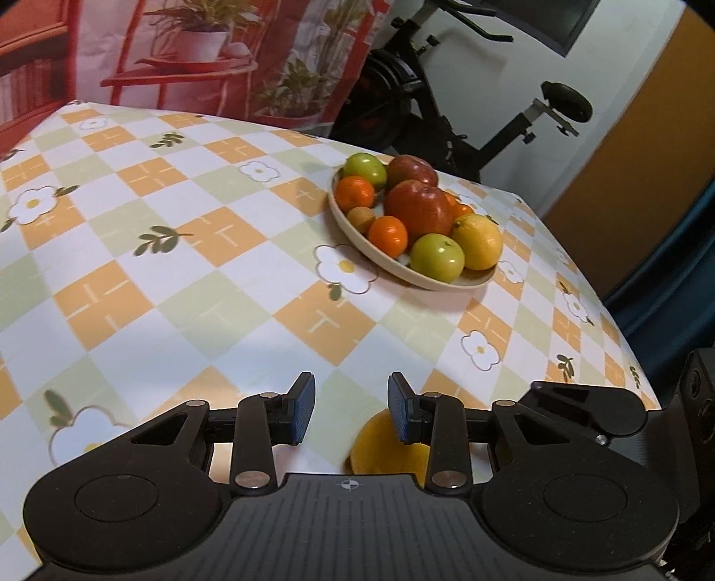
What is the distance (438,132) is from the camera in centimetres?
104.7

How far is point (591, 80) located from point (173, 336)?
1611 mm

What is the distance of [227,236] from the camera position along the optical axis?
249mm

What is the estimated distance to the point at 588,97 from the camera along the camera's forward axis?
0.921 metres

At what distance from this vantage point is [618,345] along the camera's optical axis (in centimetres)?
40.3

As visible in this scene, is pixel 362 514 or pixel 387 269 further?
pixel 387 269

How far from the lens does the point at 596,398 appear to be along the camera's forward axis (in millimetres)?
165

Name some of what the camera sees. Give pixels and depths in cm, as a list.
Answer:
- exercise bike [427,98]: 110.5 cm
- lemon [383,452]: 14.8 cm
- beige plate [358,239]: 27.0 cm
- tablecloth [188,286]: 20.7 cm

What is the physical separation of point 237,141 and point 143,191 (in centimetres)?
15.2

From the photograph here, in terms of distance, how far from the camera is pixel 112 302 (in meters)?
0.175

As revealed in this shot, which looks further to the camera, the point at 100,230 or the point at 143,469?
the point at 100,230

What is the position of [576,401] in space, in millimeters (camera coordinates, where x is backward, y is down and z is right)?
(-171, 63, 144)

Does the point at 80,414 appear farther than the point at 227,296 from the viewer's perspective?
No

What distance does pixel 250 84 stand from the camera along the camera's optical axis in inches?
30.80

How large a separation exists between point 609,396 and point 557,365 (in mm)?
154

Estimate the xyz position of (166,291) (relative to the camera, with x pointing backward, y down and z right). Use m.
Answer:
(-0.198, -0.007, -0.122)

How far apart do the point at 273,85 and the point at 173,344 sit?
978mm

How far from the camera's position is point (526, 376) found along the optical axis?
277 mm
